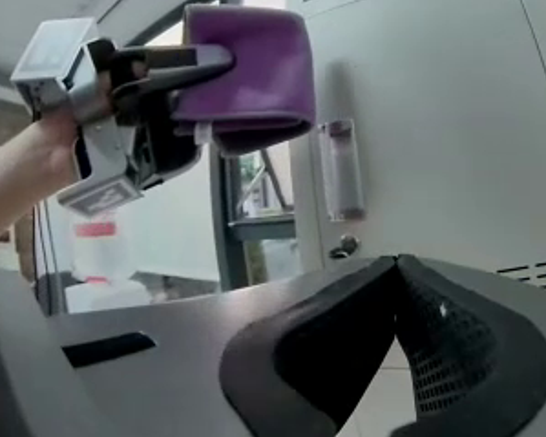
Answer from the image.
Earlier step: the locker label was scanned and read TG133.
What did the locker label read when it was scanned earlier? The locker label read TG133.
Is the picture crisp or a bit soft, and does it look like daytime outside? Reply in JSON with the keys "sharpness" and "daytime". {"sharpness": "a bit soft", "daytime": true}
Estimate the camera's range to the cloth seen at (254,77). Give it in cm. around 24.8 centimeters
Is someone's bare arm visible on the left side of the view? Yes, a bare arm reaches in from the left.
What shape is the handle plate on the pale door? A tall, narrow rectangle
